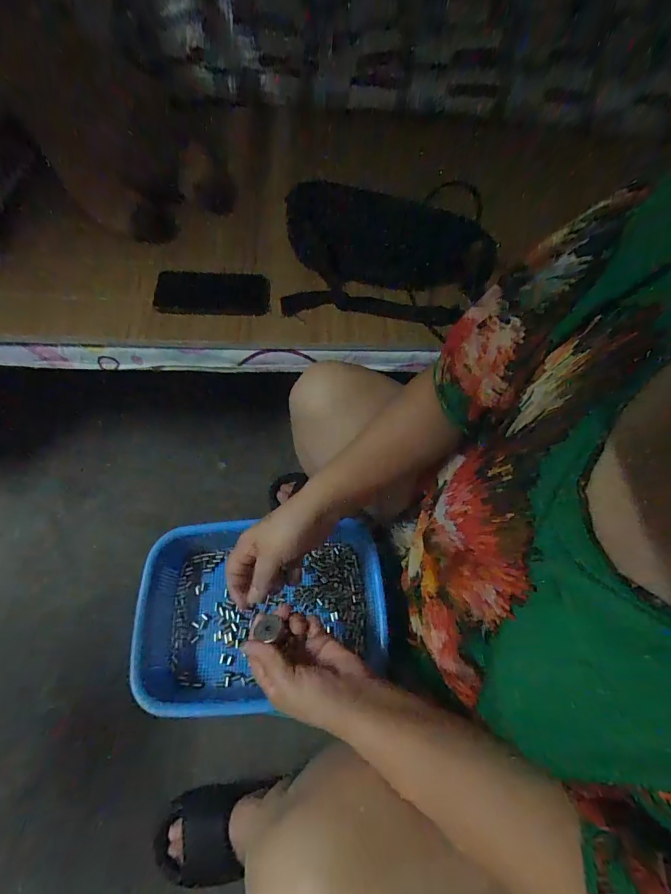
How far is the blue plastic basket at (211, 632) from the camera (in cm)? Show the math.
Edges: (132, 622), (388, 622)
Actual span ≈ 32.3 cm
Span in pixels = 388 - 132 = 256 px
Focal length ≈ 400 px
Distance from the camera = focal length · actual span / span in pixels = 400 · 32.3 / 256 = 50.5 cm
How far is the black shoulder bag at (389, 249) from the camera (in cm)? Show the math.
Edges: (290, 244), (498, 245)
Actual span ≈ 28.5 cm
Span in pixels = √((498 - 290)² + (245 - 244)²) = 208 px
Distance from the camera = focal length · actual span / span in pixels = 400 · 28.5 / 208 = 54.8 cm
